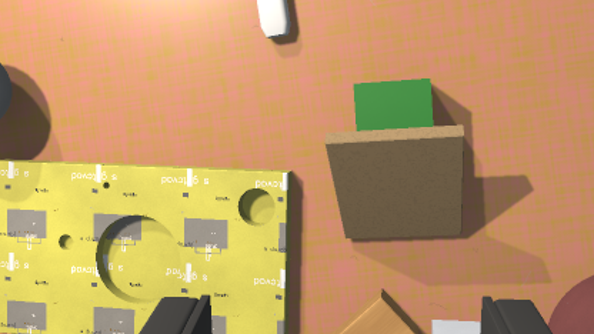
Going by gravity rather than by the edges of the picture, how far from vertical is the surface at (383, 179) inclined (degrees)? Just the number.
48

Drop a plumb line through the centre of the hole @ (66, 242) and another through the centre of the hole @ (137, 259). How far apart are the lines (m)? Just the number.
0.05

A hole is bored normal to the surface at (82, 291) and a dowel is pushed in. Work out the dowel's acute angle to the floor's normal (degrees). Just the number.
0

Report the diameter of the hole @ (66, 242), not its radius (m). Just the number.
0.01

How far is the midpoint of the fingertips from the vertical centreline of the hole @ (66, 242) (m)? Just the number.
0.20

